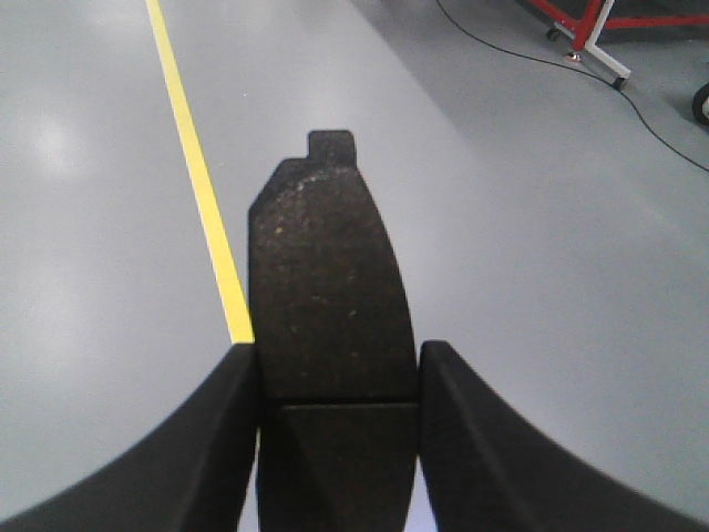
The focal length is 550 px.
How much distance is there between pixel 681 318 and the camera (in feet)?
4.916

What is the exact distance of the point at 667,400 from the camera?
1.309 metres

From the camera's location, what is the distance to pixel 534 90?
7.895 ft

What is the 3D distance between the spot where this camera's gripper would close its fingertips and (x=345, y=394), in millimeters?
5

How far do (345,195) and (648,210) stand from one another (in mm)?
1996

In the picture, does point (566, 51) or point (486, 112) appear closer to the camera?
point (486, 112)

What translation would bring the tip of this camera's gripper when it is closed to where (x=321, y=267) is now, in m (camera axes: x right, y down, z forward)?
(-0.005, -0.024, 0.006)

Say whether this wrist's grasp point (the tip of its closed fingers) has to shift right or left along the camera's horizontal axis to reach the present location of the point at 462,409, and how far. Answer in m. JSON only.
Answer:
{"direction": "right", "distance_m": 0.020}

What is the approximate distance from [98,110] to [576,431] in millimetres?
1801

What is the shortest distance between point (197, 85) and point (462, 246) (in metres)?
1.229

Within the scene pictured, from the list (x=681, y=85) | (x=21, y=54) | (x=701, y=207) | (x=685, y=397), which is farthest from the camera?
(x=681, y=85)

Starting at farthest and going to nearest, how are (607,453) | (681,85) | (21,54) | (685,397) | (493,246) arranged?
1. (681,85)
2. (21,54)
3. (493,246)
4. (685,397)
5. (607,453)

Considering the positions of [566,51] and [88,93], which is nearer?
[88,93]

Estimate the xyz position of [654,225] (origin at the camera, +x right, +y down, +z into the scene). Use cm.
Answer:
(101.6, -4.9, 178.0)

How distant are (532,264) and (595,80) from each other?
1.372m

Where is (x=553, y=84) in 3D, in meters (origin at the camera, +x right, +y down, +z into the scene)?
(0.951, -0.700, 2.457)

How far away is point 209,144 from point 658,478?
61.89 inches

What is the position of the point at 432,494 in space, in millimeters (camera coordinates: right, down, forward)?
(22, 61, 132)

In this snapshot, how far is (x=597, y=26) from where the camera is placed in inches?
102.56

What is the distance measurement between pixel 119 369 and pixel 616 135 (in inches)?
78.01

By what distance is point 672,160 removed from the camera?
2.077 meters

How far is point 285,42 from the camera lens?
98.95 inches

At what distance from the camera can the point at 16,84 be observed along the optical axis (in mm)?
2007

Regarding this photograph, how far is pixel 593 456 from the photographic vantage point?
119.0 centimetres

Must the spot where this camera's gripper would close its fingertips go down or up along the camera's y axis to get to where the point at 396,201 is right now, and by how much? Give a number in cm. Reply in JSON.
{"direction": "up", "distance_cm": 15.9}

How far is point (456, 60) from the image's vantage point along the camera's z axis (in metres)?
2.560

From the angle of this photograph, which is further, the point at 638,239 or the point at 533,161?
the point at 533,161
